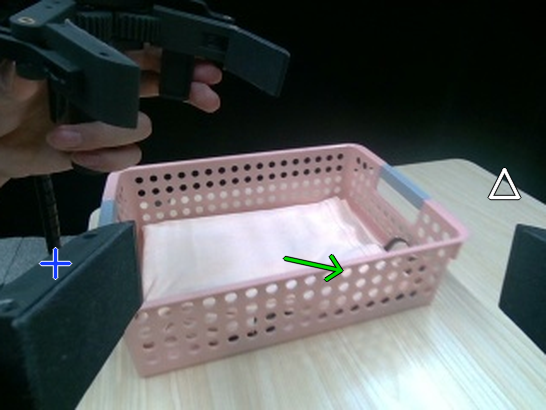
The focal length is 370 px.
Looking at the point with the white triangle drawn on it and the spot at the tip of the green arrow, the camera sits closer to the spot at the tip of the green arrow.
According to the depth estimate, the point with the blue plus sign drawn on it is 6.3 centimetres from the camera.
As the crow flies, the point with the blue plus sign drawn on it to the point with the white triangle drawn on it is 65.0 centimetres.
